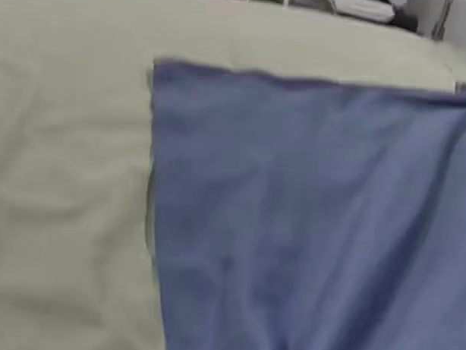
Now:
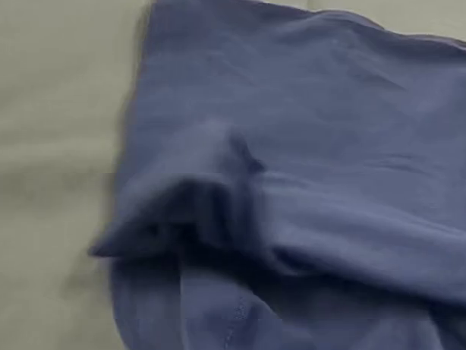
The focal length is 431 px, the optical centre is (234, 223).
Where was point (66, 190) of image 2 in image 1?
[133, 121]
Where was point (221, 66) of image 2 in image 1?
[191, 88]
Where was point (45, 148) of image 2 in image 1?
[120, 110]
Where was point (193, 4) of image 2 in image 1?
[175, 63]
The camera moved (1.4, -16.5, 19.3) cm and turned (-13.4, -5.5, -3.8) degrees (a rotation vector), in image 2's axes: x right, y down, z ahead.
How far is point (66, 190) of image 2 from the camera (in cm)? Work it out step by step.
In image 1: (133, 121)
Lens distortion: too large to triangulate
Depth by eye ~ 14.6 cm
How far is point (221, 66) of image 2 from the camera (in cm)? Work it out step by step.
In image 1: (191, 88)
Lens distortion: too large to triangulate
Depth by eye ~ 20.2 cm
